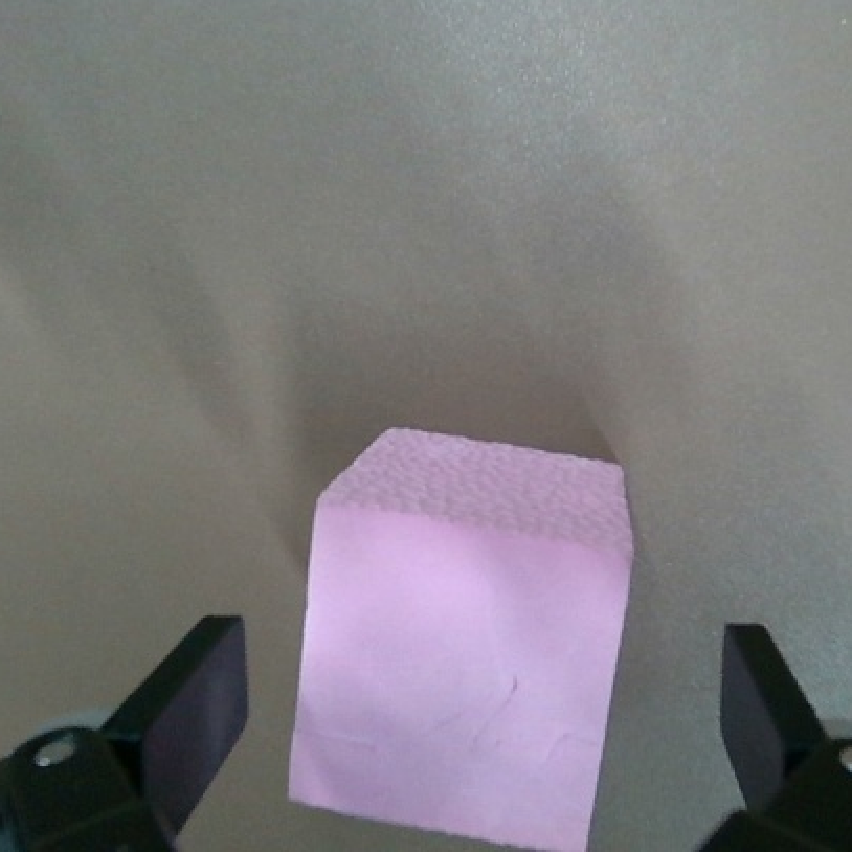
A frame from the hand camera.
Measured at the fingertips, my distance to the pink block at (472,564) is 1.1 inches.
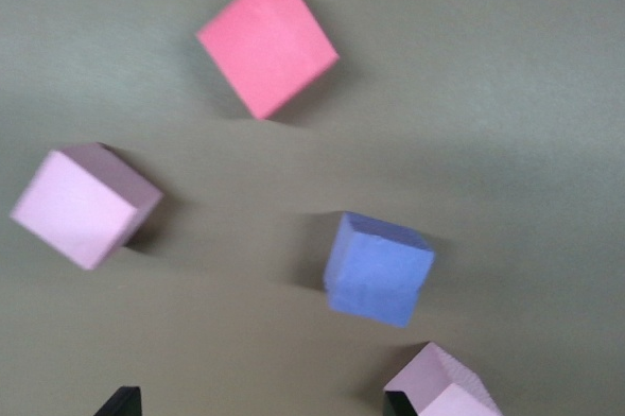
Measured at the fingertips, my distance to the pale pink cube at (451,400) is 8.3 inches.
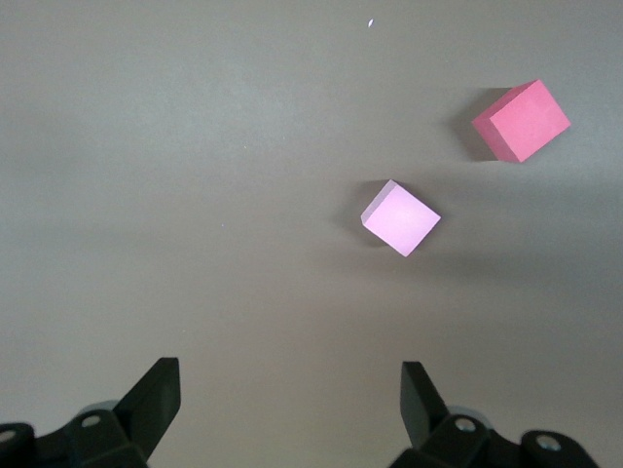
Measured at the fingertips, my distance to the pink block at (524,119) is 14.6 inches.
